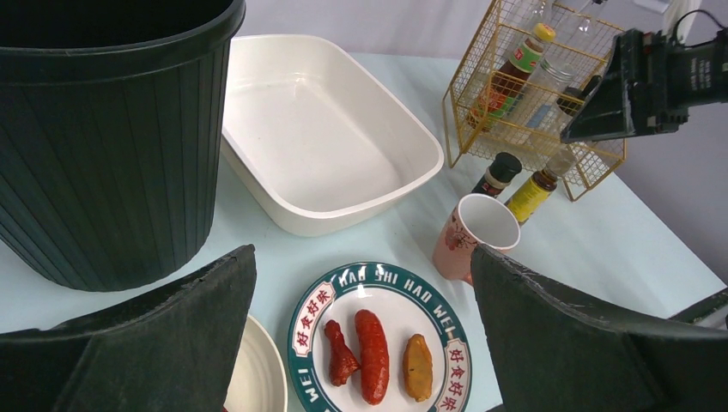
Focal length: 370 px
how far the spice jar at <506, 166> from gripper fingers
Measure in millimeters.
around 424 mm
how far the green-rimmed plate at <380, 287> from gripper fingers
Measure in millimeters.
around 304 mm
